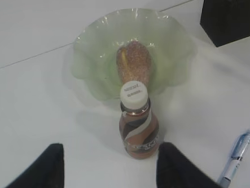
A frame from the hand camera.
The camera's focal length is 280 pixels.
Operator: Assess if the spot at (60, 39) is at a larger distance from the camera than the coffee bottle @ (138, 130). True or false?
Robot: True
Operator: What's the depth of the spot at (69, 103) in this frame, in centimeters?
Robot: Roughly 51.8cm from the viewpoint.
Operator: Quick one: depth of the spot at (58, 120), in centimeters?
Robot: The depth is 50.0cm.
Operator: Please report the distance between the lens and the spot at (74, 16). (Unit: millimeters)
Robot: 643mm from the camera.
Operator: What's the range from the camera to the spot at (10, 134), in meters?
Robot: I'd estimate 0.495m.
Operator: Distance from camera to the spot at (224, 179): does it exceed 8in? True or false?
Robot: True
